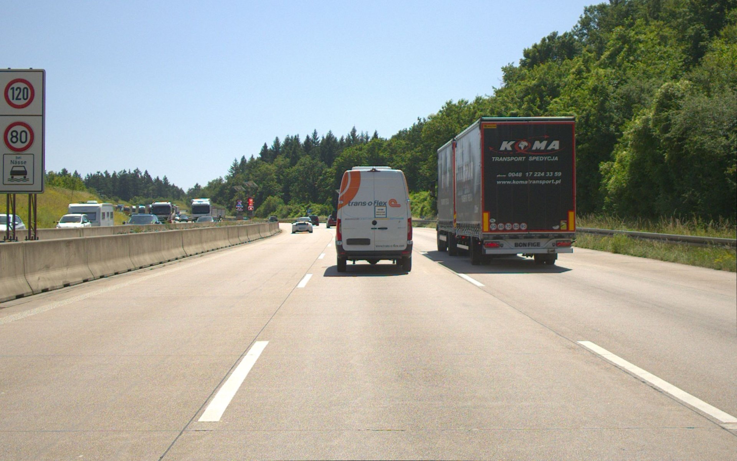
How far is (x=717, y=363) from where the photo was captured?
531 inches

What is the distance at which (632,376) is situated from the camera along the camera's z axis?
1243cm

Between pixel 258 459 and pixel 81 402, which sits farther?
pixel 81 402

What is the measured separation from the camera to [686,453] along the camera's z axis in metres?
8.38

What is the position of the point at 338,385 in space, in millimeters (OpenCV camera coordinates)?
(-247, 1422, 11759)

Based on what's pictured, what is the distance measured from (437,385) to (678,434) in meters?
3.04

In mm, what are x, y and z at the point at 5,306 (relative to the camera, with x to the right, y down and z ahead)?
(-6141, 1365, 22413)

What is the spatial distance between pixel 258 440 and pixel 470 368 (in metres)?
4.53

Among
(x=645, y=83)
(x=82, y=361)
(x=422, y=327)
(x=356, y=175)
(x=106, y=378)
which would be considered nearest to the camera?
(x=106, y=378)

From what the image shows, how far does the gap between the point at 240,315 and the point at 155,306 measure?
2.83 meters

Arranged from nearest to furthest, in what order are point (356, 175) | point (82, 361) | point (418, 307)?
point (82, 361) → point (418, 307) → point (356, 175)

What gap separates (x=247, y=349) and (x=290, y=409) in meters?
4.57

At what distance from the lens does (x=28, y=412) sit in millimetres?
10142

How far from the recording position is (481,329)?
17501 mm

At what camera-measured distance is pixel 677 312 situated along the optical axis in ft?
66.5

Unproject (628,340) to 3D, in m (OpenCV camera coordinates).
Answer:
(3.18, 1.38, 15.94)

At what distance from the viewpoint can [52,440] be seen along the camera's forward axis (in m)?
8.92

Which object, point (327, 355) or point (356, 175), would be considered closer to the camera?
point (327, 355)

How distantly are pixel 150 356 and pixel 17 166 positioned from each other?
18.0 meters

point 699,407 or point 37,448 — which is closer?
point 37,448

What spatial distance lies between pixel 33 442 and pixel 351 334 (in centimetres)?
822

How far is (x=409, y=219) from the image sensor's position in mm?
31706

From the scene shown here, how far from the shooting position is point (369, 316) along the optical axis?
19.6 metres
